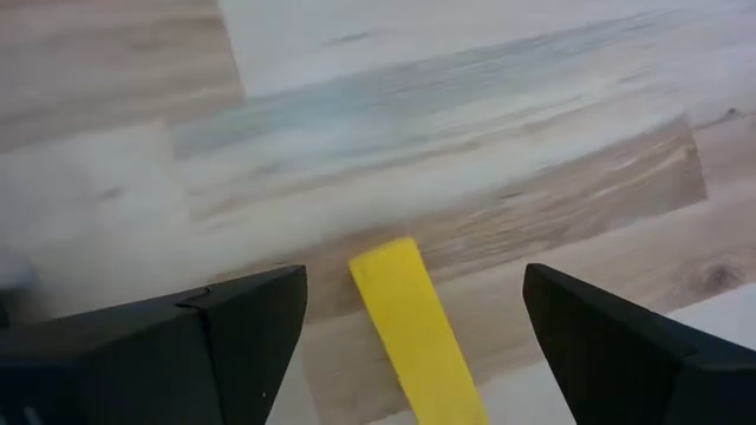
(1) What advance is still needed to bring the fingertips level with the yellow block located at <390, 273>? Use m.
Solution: The forward offset of the yellow block located at <390, 273> from the gripper's fingertips along the gripper's axis is 0.027 m.
